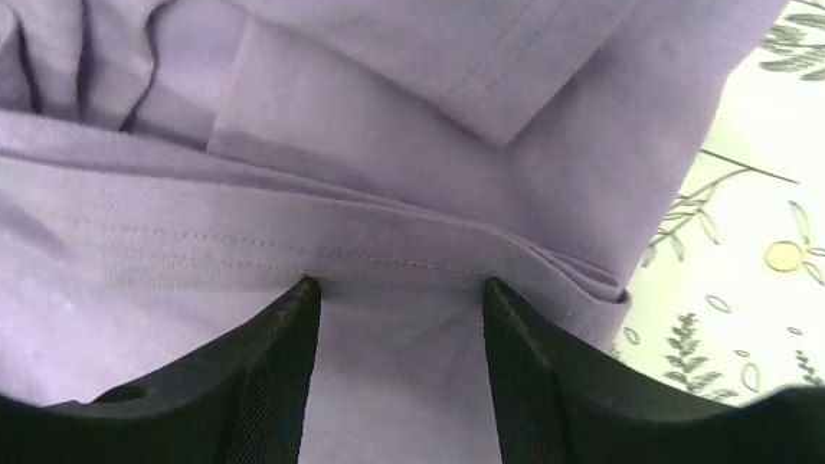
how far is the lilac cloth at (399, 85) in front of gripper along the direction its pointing 3.6 centimeters
